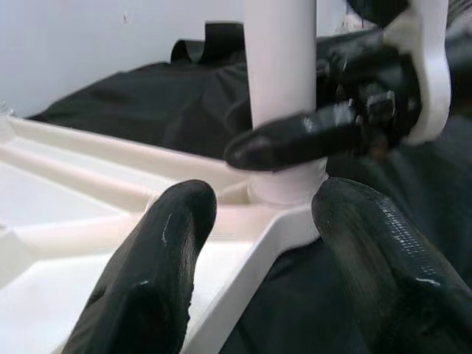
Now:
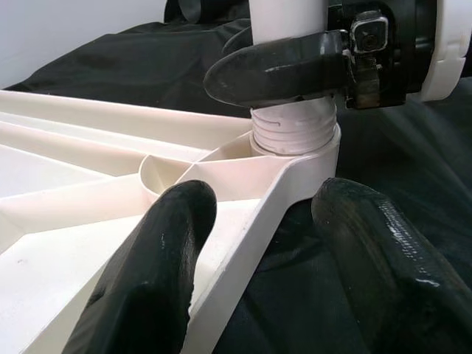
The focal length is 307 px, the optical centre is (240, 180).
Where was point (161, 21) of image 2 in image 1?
[168, 60]
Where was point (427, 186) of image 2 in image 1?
hidden
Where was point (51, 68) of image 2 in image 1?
[65, 102]
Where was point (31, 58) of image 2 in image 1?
[48, 92]
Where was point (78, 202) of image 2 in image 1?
[87, 232]
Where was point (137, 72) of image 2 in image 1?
[145, 109]
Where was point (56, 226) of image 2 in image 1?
[66, 253]
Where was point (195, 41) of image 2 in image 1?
[199, 82]
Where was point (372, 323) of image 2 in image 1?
on the gripper
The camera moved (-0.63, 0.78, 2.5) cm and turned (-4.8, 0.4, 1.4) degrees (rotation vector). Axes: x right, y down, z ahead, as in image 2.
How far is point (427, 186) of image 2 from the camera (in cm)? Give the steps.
Match in image 1: hidden, so can't triangulate
Depth ≈ 17.7 cm
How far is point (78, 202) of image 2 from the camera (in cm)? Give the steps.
Match in image 1: (87, 232)
Lens distortion: small
Corrected for the turn = (87, 232) rotated by (4.8, -0.4, -1.4) degrees = (87, 210)
Parallax in x = 87 - 78 = 9 px, too small to triangulate
Depth ≈ 19.6 cm
